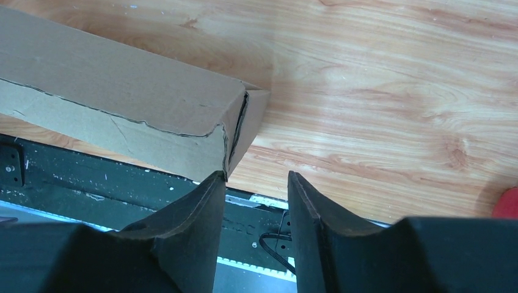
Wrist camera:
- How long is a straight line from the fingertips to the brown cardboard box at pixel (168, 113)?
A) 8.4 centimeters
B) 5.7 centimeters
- B
